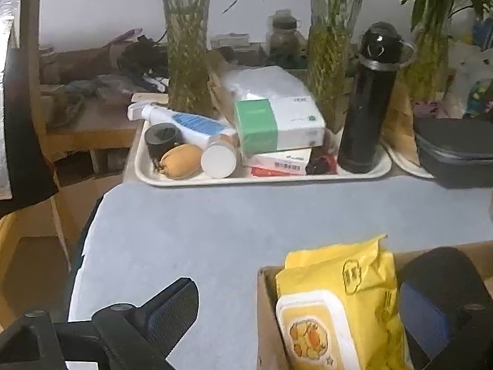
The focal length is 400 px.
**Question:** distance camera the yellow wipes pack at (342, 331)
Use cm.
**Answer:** Its depth is about 19.6 centimeters.

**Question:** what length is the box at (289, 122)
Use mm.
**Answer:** That's around 133 millimeters.

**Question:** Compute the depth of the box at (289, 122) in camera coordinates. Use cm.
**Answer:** I'd say 59.8 centimeters.

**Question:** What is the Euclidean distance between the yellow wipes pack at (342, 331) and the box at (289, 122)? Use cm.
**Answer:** I'd say 44.4 centimeters.

